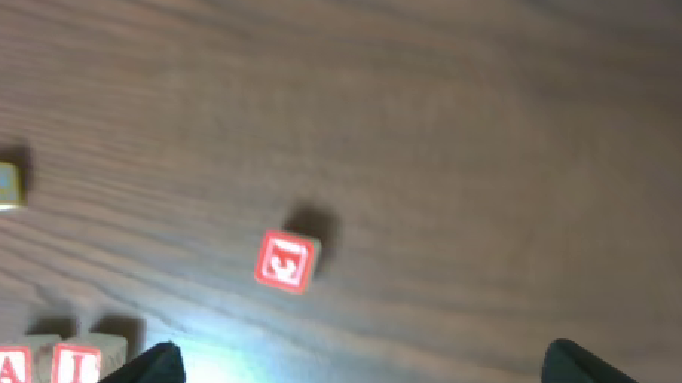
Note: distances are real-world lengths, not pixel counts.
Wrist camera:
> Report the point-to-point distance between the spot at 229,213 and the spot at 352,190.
8.3 cm
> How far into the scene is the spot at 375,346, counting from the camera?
30.6 cm
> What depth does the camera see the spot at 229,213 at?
32.2 cm
